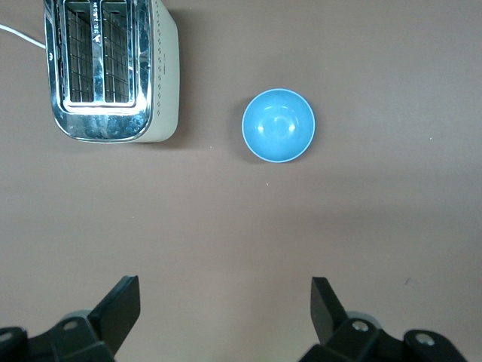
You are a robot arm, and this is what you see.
Measured left/right from the fingertips, the toaster sits 19.3 cm left.
For pointing at the toaster, the required shift in the wrist image is up.
The along-axis distance from the fingertips to the toaster works out to 31.0 cm.
